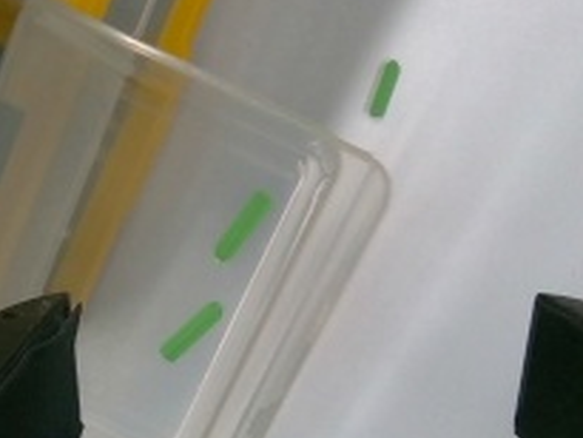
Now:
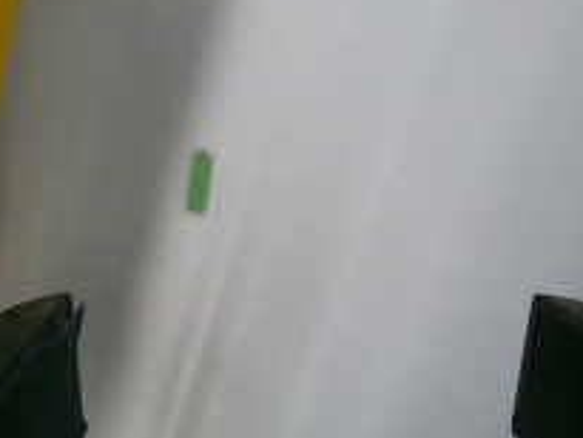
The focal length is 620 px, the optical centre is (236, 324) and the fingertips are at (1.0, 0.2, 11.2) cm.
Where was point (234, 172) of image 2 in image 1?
[416, 85]
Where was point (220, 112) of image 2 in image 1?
[413, 30]
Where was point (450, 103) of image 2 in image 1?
out of view
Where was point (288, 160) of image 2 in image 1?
[467, 83]
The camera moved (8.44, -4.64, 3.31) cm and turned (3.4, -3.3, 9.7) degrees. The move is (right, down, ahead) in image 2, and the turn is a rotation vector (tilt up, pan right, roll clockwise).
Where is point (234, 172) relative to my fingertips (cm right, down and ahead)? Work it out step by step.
Match in image 1: (416, 85)
Lens distortion: small
Corrected for the turn = (416, 85) rotated by (-3.4, 3.3, -9.7) degrees = (411, 93)
Shift in x = 411 - 234 = 177 px
Pixels from centre = 411 - 236 = 175 px
Depth = (focal length · move right - pixels from centre · move ahead) / shift = (620 · 8.44 - 175 · 3.31) / 177 = (5232.8 - 579.25) / 177 = 4653.55 / 177 = 26.3 cm
Right of the camera = (x - centre x) · depth / focal length = (234 - 236) · 26.3 / 620 = -0.1 cm
Down from the camera = (y - centre y) · depth / focal length = (172 - 324) · 26.3 / 620 = -6.4 cm
Offset = (right, down, depth) - fingertips = (-0.1, -6.4, 26.3) - (1.0, 0.2, 11.2) = (-1.1, -6.6, 15.1) cm
Between the fingers? no
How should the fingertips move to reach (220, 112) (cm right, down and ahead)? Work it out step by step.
Match in image 1: (413, 30)
Lens distortion: small
Corrected for the turn = (413, 30) rotated by (-3.4, 3.3, -9.7) degrees = (398, 42)
Shift in x = 398 - 220 = 178 px
Pixels from centre = 398 - 236 = 162 px
Depth = (focal length · move right - pixels from centre · move ahead) / shift = (620 · 8.44 - 162 · 3.31) / 178 = (5232.8 - 536.22) / 178 = 4696.58 / 178 = 26.4 cm
Right of the camera = (x - centre x) · depth / focal length = (220 - 236) · 26.4 / 620 = -0.7 cm
Down from the camera = (y - centre y) · depth / focal length = (112 - 324) · 26.4 / 620 = -9.0 cm
Offset = (right, down, depth) - fingertips = (-0.7, -9.0, 26.4) - (1.0, 0.2, 11.2) = (-1.7, -9.2, 15.2) cm
Between the fingers? no
